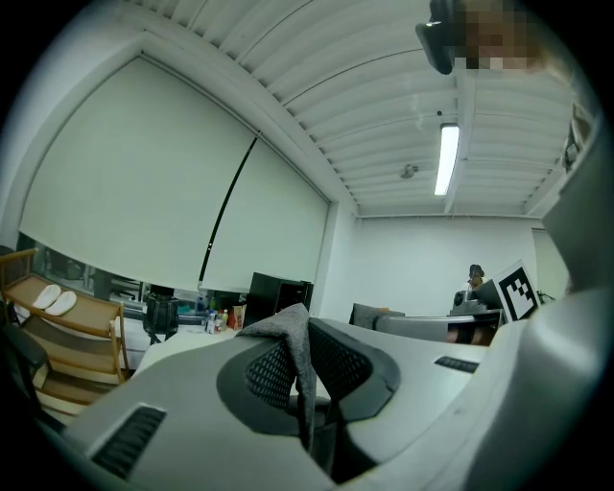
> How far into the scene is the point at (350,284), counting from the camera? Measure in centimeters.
305.0
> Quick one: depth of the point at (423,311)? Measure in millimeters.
2163
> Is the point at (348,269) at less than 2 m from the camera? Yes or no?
No
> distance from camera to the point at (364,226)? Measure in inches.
128.5
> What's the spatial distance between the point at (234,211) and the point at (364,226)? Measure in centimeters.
283.1
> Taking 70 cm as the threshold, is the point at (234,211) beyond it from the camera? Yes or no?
Yes
